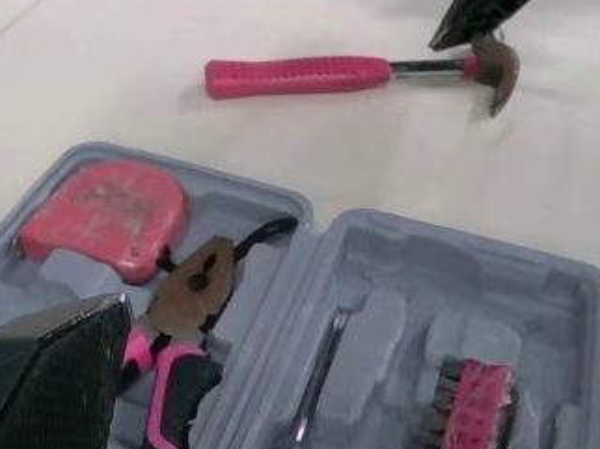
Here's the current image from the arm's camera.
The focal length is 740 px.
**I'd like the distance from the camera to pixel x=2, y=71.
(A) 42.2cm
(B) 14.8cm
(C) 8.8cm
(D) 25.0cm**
A

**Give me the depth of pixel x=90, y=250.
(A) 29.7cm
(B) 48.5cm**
A

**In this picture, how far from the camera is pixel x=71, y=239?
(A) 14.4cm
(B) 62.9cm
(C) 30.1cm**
C

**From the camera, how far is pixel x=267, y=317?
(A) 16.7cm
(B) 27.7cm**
B

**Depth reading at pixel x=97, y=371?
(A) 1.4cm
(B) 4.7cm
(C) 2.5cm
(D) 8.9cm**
D

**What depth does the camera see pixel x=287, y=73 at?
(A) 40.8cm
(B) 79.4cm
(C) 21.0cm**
A

